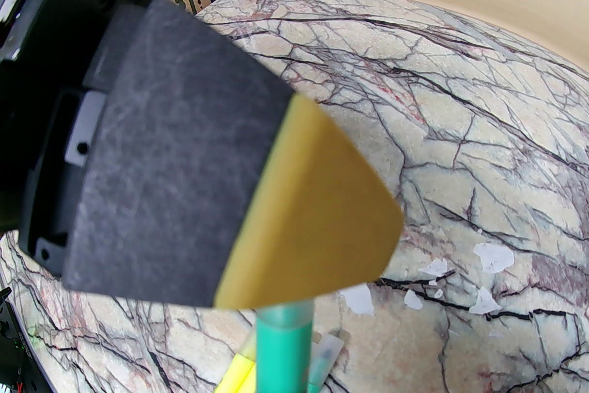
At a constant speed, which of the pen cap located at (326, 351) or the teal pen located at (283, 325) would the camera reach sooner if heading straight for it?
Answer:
the teal pen
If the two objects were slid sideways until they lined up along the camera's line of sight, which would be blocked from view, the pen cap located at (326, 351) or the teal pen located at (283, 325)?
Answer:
the pen cap
